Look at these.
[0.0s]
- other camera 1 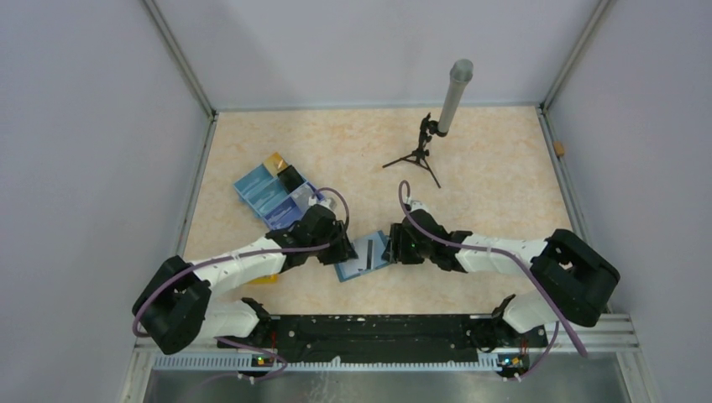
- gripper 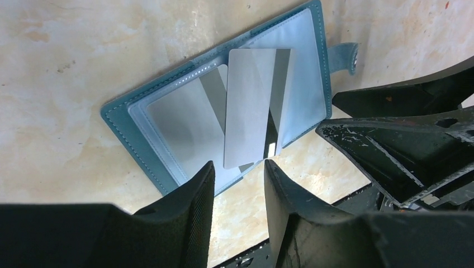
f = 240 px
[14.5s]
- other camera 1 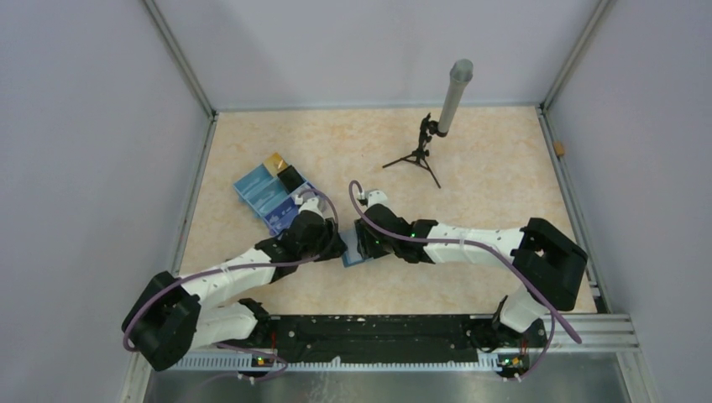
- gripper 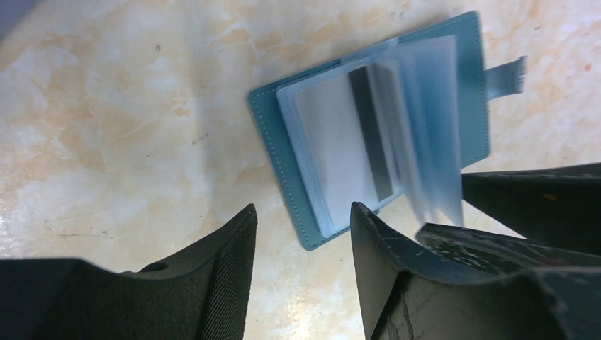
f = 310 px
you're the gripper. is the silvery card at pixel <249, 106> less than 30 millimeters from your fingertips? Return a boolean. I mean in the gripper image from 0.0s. False
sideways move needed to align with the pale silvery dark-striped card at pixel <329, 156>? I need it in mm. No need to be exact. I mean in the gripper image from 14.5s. Right: 14 millimeters
